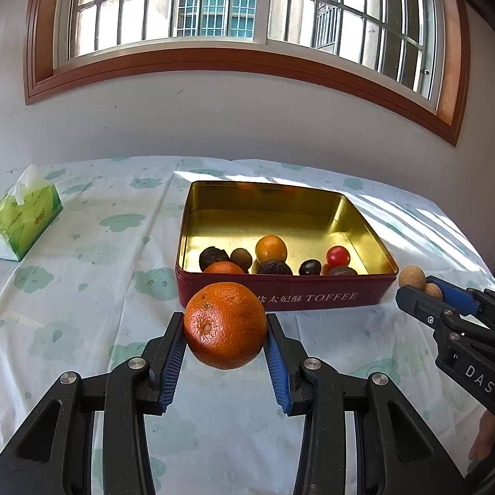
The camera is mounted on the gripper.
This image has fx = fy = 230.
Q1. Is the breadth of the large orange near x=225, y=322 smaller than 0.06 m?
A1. Yep

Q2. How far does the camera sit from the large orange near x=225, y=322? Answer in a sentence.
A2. The distance between the lens and the large orange near x=225, y=322 is 9.7 cm.

